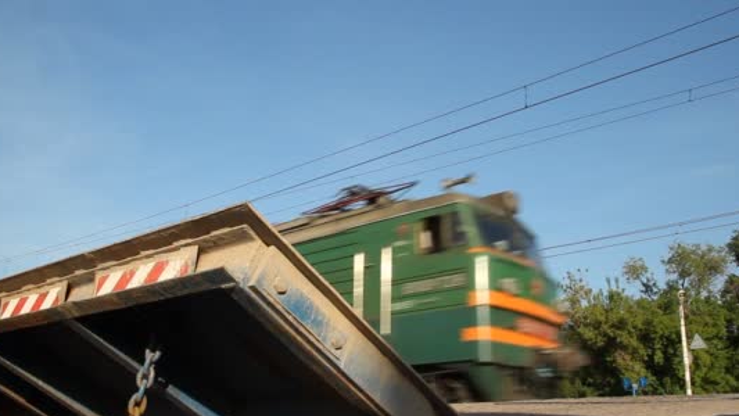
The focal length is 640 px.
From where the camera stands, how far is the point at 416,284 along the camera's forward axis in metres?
9.28

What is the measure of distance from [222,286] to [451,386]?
6.46m

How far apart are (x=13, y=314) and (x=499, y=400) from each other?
6.55m

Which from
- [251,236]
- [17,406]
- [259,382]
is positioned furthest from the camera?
[17,406]

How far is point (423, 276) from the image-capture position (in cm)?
923

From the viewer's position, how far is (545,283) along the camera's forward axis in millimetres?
10455

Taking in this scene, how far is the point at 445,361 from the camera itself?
8756 millimetres

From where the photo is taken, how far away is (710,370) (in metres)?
39.1

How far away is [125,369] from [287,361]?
134 cm

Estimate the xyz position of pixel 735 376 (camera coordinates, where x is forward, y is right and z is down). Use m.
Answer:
(41.10, 23.14, 10.67)

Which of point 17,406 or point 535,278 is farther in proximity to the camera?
point 535,278

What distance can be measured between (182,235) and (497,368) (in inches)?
243

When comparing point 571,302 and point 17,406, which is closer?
point 17,406

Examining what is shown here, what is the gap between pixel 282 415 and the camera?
4152 millimetres

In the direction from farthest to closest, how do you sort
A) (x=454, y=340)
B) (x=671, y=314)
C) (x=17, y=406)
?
(x=671, y=314) → (x=454, y=340) → (x=17, y=406)

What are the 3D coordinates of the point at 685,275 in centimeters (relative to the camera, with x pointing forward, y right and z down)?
(4949, 2406, 513)

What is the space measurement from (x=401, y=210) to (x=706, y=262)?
47297mm

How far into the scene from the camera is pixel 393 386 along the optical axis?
3742mm

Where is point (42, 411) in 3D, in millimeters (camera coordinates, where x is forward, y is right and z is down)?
(5442, -2797, 1737)

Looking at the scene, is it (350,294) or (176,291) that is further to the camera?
(350,294)

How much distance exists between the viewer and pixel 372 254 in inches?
386

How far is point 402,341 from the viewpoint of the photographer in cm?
921

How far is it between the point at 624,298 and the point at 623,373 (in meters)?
4.83
